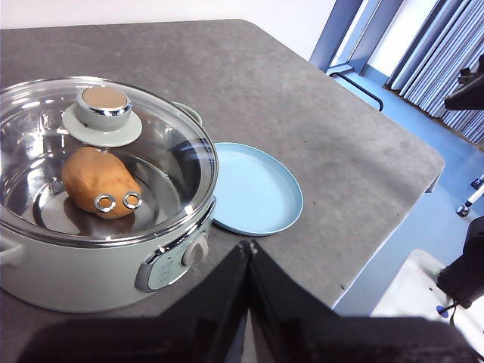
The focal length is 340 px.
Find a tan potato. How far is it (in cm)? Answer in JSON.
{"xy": [93, 173], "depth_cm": 36.4}
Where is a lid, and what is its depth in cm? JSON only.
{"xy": [54, 117], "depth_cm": 39.7}
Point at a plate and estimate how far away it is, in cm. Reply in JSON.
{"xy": [258, 193], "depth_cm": 57.3}
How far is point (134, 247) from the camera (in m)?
0.291
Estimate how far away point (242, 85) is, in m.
0.836
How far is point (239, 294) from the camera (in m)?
0.102
